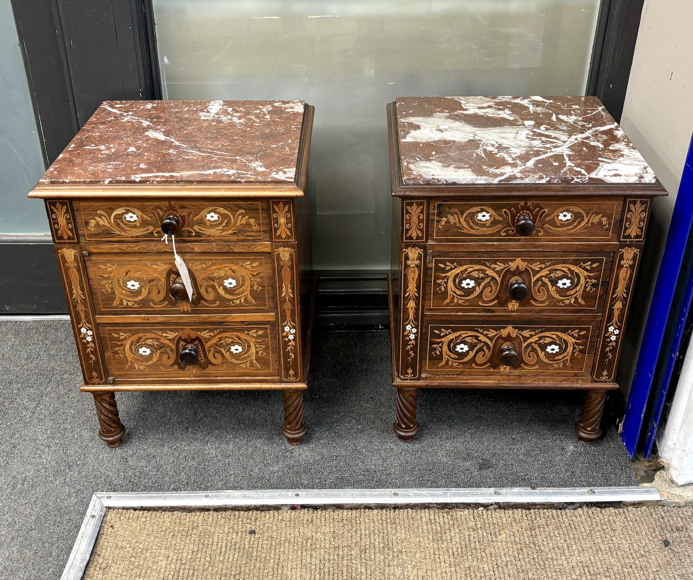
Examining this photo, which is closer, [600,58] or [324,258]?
[600,58]

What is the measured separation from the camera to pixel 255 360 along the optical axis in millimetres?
1743

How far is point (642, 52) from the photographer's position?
184 cm

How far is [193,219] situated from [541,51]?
1.17 metres

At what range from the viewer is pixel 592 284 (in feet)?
5.29

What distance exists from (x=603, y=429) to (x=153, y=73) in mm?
1640

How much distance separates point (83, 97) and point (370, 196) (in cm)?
91

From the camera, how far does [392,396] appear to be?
6.79 ft

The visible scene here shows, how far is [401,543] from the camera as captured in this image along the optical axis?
1615mm

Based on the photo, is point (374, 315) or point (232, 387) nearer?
point (232, 387)

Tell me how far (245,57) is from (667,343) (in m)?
1.40

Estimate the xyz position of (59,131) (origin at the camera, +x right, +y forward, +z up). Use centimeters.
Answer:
(-88, 211, 48)

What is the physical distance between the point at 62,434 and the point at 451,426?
3.58 feet

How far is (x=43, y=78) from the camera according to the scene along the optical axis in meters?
2.03

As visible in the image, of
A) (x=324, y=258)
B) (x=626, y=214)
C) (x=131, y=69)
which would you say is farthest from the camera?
(x=324, y=258)

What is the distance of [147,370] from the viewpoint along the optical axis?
1.75 metres

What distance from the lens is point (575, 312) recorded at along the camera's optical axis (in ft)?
5.45

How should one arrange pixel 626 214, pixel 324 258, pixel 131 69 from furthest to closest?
pixel 324 258
pixel 131 69
pixel 626 214

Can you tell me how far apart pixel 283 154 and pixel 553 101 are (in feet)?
2.56

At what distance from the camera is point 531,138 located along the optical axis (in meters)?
1.65

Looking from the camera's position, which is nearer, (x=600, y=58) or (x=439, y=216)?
(x=439, y=216)

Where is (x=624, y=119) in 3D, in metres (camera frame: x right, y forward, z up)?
(0.78, 1.93, 0.48)

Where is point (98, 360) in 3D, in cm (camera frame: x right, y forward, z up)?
(-62, 173, -18)
